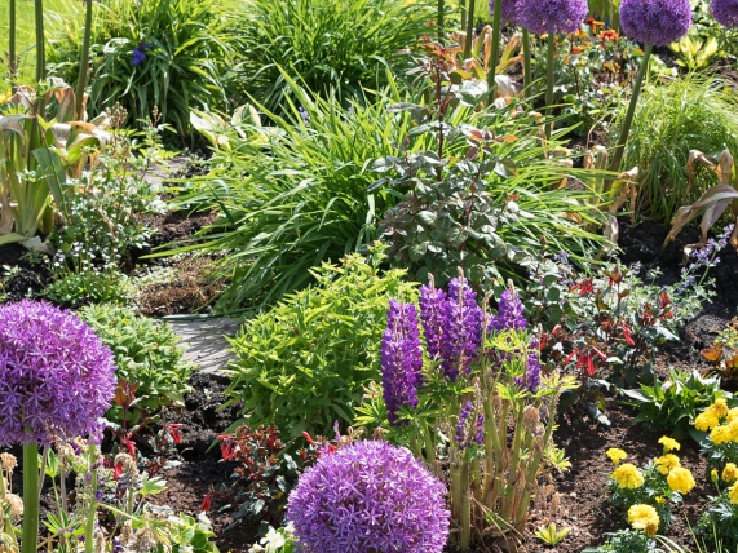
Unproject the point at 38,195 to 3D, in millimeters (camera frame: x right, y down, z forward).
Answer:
(-1345, -324, 5417)

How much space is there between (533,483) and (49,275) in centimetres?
236

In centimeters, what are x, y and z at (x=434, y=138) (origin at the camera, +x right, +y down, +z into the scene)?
(24, -51, 502)

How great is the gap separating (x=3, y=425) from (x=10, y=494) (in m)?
1.16

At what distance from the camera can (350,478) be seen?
239 cm

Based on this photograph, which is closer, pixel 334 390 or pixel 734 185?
pixel 334 390

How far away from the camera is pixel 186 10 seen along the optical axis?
6.96 m

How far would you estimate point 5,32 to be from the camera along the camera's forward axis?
8.18 m

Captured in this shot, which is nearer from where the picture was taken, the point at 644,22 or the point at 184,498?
the point at 184,498

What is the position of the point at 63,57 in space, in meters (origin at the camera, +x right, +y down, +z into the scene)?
(-1.54, -1.10, 6.79)

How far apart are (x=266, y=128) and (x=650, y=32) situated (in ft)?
5.80

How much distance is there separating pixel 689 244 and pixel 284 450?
2322mm

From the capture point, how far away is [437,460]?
370cm

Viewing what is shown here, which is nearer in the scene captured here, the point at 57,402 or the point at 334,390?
the point at 57,402

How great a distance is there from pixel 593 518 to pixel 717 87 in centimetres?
341

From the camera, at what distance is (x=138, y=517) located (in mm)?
3335

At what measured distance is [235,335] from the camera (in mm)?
4804

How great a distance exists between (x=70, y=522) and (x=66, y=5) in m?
5.36

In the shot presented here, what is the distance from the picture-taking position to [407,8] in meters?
7.20

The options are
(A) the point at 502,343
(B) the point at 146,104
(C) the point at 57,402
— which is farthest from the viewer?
(B) the point at 146,104

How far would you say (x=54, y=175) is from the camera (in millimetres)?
5241

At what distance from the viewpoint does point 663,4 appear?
16.2 ft

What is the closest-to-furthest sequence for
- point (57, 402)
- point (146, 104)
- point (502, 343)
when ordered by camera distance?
point (57, 402), point (502, 343), point (146, 104)
